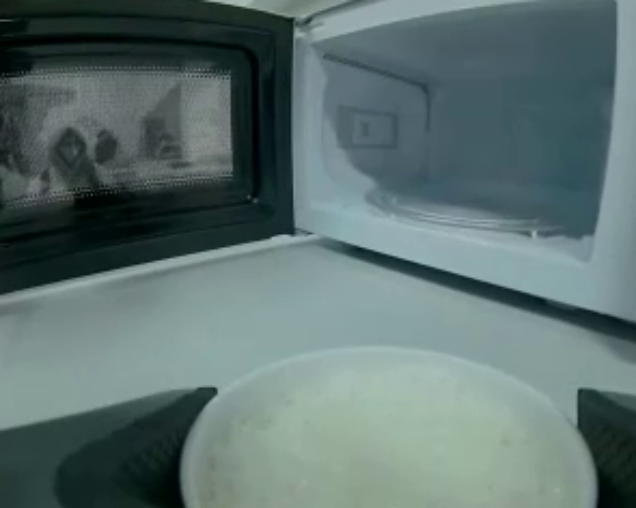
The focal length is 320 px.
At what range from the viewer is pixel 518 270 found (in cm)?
20.2

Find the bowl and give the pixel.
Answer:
(389, 494)

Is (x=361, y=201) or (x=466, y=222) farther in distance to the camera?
(x=361, y=201)

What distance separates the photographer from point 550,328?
18.0cm

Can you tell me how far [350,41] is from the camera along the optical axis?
0.28 metres

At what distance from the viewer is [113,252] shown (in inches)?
11.07

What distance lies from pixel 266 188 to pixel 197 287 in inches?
4.75

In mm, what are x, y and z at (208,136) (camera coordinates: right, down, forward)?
(-106, -109, 300)

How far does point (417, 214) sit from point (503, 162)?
22.2 cm

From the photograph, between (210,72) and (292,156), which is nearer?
(210,72)

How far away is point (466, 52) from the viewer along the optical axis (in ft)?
0.92

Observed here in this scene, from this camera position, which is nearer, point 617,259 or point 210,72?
point 617,259

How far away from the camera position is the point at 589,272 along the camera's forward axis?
16.1cm

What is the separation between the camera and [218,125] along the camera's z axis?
0.987 ft

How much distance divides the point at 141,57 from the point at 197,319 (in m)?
0.22

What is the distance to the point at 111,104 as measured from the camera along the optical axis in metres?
0.25

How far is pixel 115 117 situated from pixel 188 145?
6.9 centimetres

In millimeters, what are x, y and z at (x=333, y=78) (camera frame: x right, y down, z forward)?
(11, -195, 337)
